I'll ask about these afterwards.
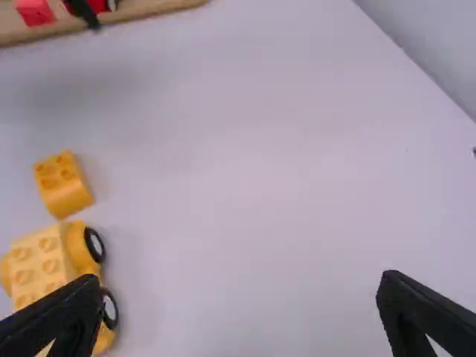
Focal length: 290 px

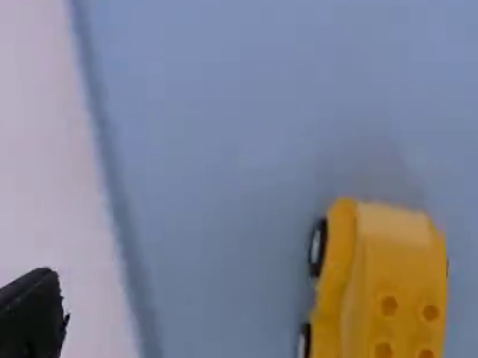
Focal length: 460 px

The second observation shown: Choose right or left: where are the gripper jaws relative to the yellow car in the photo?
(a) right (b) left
b
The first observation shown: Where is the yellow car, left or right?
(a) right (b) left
b
